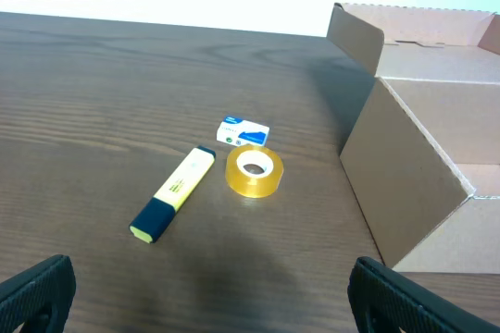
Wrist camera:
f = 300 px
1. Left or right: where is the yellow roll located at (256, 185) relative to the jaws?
Right
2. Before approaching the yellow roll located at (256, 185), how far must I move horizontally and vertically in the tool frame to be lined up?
Right: 4.3 centimetres, down: 6.7 centimetres
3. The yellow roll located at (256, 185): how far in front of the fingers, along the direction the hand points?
About 17.4 centimetres
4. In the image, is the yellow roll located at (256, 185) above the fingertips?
Yes
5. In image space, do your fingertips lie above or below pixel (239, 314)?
Above
